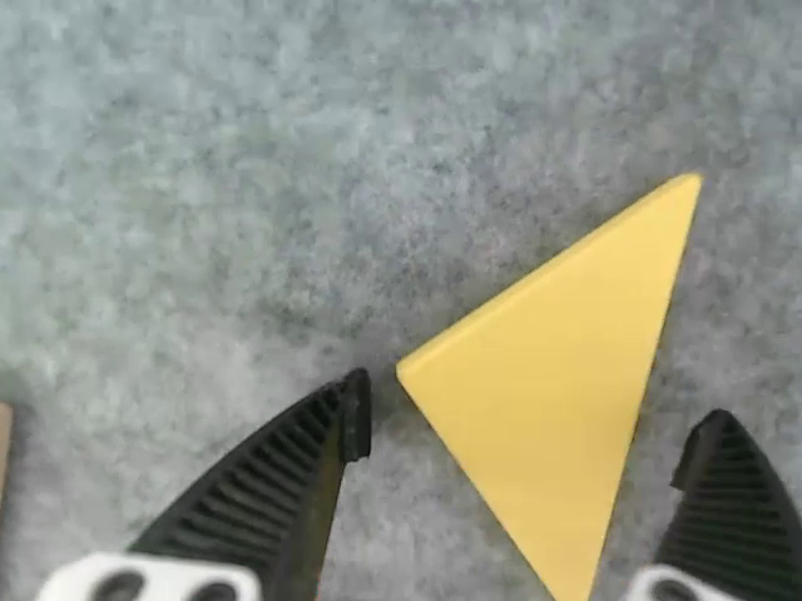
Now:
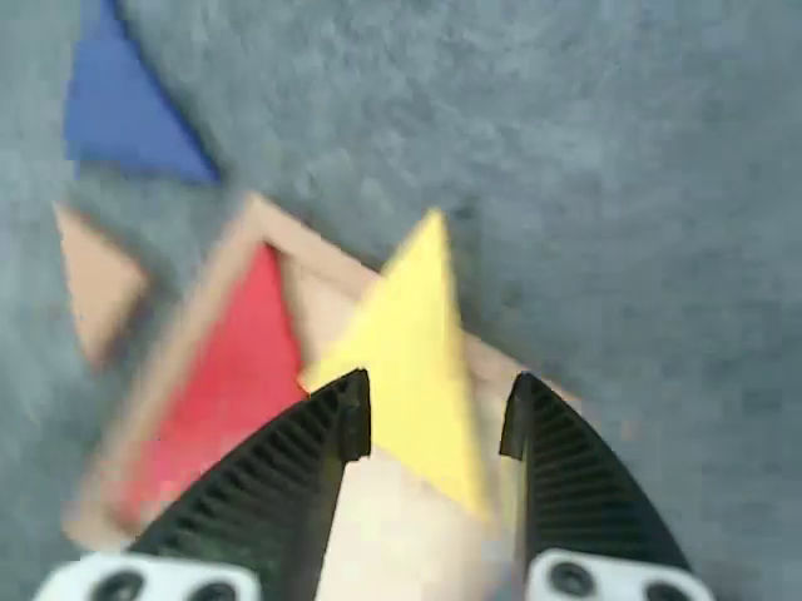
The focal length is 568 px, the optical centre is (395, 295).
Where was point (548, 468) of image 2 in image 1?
on the gripper
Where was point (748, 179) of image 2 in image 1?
out of view
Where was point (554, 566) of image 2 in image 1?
on the gripper
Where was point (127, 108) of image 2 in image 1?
out of view
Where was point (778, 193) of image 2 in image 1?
out of view
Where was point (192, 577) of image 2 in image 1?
on the gripper
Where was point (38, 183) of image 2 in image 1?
out of view
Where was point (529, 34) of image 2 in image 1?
out of view
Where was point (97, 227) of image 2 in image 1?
out of view
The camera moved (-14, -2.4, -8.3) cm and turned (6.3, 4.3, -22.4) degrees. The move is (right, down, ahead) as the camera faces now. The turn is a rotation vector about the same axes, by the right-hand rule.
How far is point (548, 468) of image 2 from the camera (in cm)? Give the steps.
In image 1: it moves with the camera, so can't triangulate
Depth ≈ 9.8 cm
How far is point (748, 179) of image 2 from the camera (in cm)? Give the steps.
In image 1: out of view, so can't triangulate
Depth ≈ 19.0 cm
